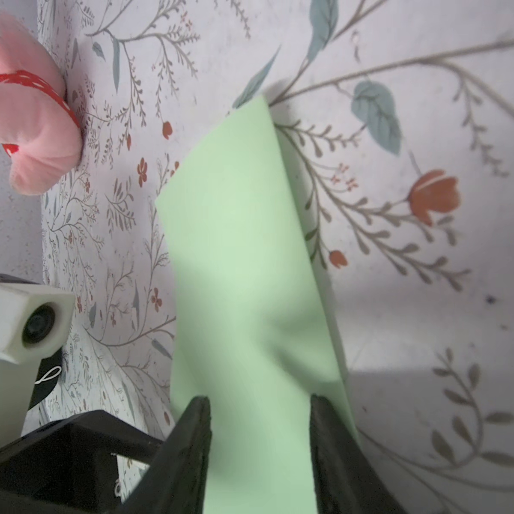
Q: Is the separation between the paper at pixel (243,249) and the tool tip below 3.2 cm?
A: no
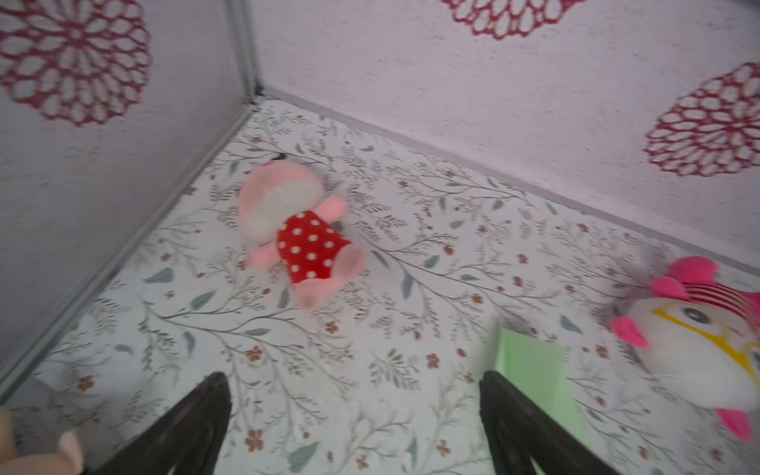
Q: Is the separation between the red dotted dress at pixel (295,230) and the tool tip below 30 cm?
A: yes
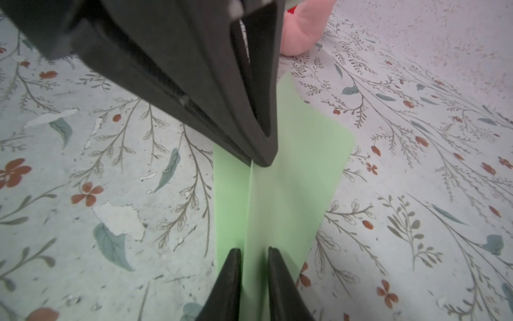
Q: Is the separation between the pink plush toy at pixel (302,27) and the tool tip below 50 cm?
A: yes
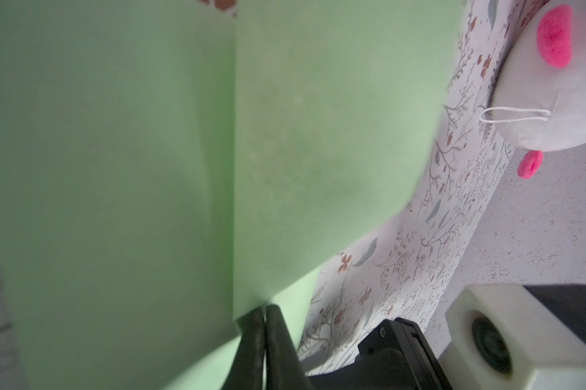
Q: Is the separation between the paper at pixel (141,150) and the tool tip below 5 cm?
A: no
